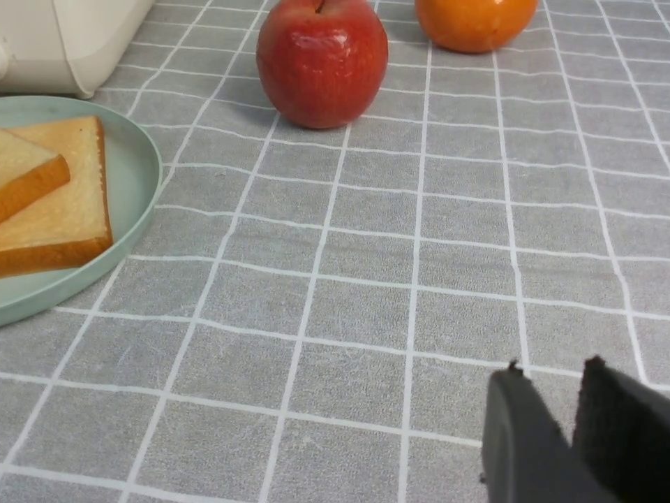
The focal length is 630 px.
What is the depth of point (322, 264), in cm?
31.0
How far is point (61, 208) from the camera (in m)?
0.315
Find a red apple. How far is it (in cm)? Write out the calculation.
Pixel: (322, 49)
Endpoints: (257, 64), (386, 64)
Size in pixels = 386 - 257 = 129 px
Actual size ~ 7.8 cm
Distance = focal length * actual size / size in pixels = 630 * 7.8 / 129 = 38.1 cm
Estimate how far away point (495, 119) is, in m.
0.413
